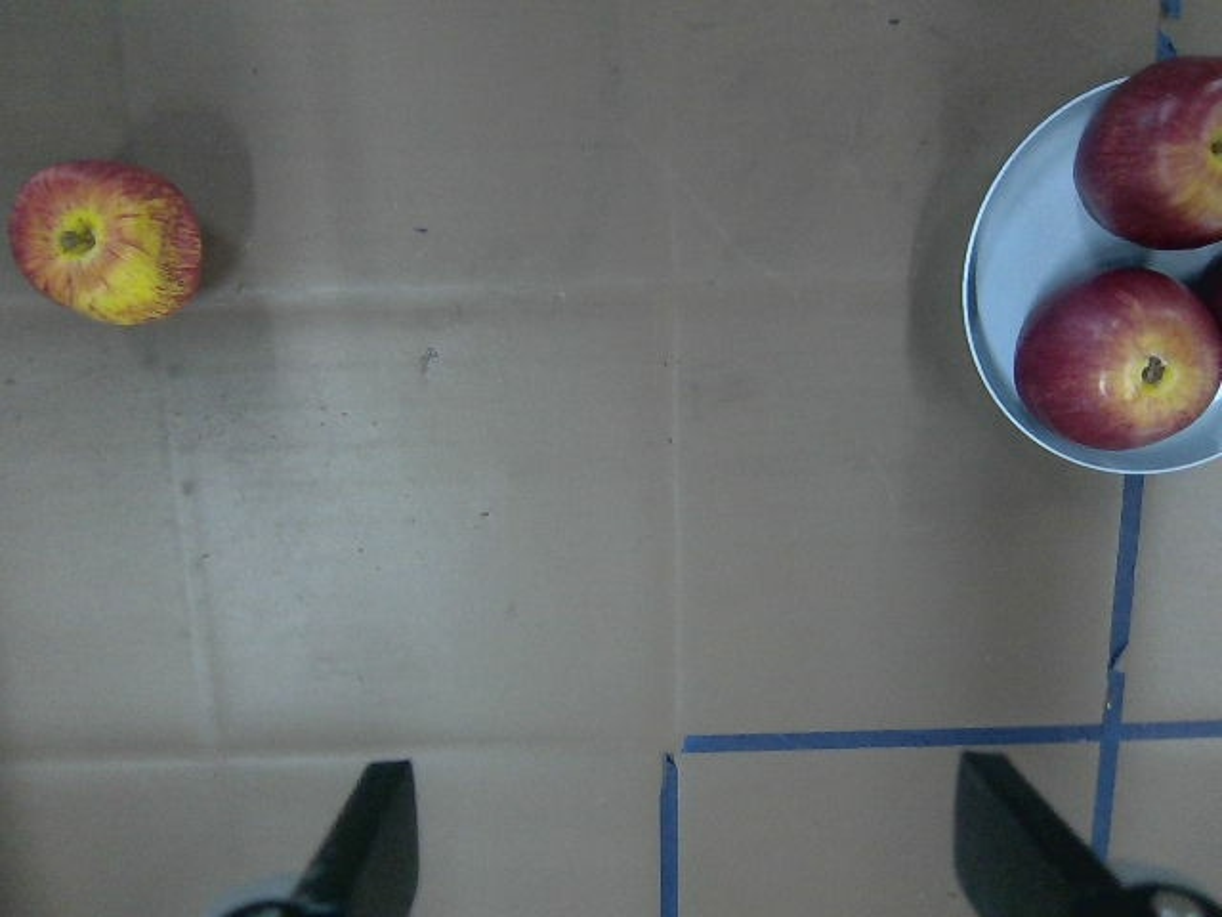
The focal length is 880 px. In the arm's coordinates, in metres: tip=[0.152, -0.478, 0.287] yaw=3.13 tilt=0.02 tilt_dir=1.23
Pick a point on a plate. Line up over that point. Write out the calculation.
Plate: at (1037, 243)
Where the gripper would land: (645, 507)
Error right in the picture ≈ 0.188 m
Error up in the picture ≈ 0.126 m
Picture right, in the arm's axes = (cos(yaw), sin(yaw)) = (cos(3.13), sin(3.13)) = (-1.000, 0.012)
Picture up, in the arm's axes = (-sin(yaw), cos(yaw)) = (-0.012, -1.000)
Move = error right × picture right + error up × picture up = 0.188 × (-1.000, 0.012) + 0.126 × (-0.012, -1.000) = (-0.190, -0.124) m
Goal = tip + move = (0.152, -0.478) + (-0.190, -0.124) = (-0.038, -0.602) m
Length of the move = √((-0.190)² + (-0.124)²) = 0.227 m
Lined up before moving (within 0.02 m)? 0.227 ≥ 0.02, so no
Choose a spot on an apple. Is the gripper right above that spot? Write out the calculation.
Apple: at (104, 237)
Where the gripper would land: (645, 507)
Error right in the picture ≈ -0.223 m
Error up in the picture ≈ 0.130 m
Picture right, in the arm's axes = (cos(yaw), sin(yaw)) = (cos(3.13), sin(3.13)) = (-1.000, 0.012)
Picture up, in the arm's axes = (-sin(yaw), cos(yaw)) = (-0.012, -1.000)
Move = error right × picture right + error up × picture up = -0.223 × (-1.000, 0.012) + 0.130 × (-0.012, -1.000) = (0.221, -0.133) m
Goal = tip + move = (0.152, -0.478) + (0.221, -0.133) = (0.373, -0.611) m
Length of the move = √(0.221² + (-0.133)²) = 0.258 m
Lined up (within 0.02 m)? 0.258 ≥ 0.02, so no
